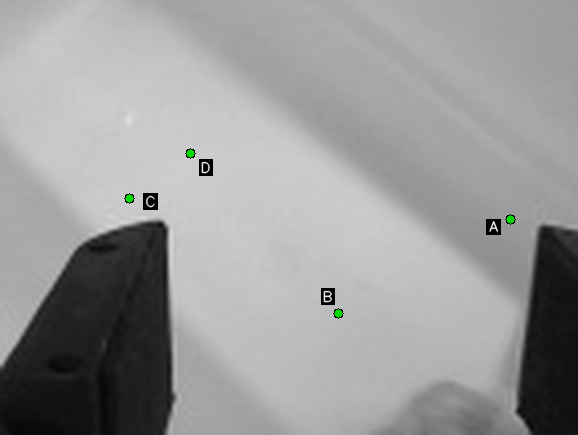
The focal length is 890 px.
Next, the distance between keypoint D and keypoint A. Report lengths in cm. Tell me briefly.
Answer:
About 10.0 cm, straight-line.
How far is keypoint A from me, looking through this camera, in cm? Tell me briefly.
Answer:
Roughly 26.6 cm from the viewpoint.
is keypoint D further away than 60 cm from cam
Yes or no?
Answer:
No.
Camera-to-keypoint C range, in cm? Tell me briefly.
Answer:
Looks like 27.4 cm.
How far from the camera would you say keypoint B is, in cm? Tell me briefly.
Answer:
Depth: 25.9 cm.
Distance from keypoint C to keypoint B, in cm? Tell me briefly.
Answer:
~7.3 cm
